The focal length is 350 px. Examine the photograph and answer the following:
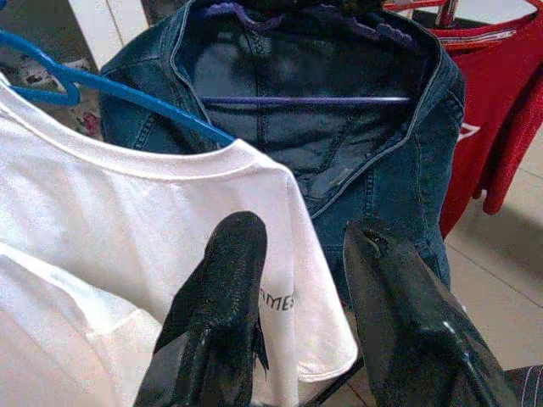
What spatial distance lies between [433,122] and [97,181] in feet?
0.960

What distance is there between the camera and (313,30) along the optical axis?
0.991ft

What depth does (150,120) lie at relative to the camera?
0.323 metres

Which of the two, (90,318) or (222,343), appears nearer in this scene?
(222,343)

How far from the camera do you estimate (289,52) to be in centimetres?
31.5

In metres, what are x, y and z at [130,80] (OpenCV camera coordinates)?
(-0.129, -0.111, 0.304)

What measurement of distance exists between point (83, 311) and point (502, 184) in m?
0.581

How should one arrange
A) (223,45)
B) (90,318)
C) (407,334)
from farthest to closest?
(223,45) > (90,318) > (407,334)

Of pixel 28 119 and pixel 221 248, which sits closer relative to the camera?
pixel 221 248

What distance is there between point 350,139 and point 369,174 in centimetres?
4.1

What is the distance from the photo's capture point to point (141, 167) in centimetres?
23.5

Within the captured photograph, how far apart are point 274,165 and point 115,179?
0.116m

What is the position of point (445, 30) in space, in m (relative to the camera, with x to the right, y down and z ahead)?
(0.223, -0.230, 0.447)

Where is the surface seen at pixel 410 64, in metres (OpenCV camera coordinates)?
(0.119, -0.124, 0.301)

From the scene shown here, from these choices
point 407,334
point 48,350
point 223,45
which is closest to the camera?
point 407,334

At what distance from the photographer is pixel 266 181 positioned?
0.228 meters

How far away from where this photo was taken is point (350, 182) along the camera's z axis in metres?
0.351

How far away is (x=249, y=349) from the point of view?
0.069 m

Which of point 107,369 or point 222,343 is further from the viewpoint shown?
point 107,369

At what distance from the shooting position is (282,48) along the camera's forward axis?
0.314m

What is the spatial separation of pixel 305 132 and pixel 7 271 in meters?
0.271

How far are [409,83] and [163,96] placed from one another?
217 mm

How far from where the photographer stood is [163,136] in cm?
33.2
